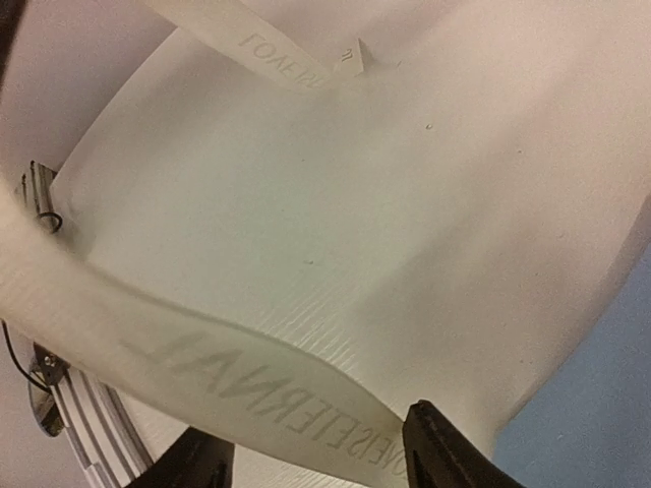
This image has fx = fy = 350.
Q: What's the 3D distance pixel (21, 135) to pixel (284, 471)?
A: Roughly 49.6 centimeters.
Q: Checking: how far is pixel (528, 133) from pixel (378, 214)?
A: About 11.3 centimeters, straight-line.
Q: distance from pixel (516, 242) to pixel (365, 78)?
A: It comes to 15.8 centimeters.
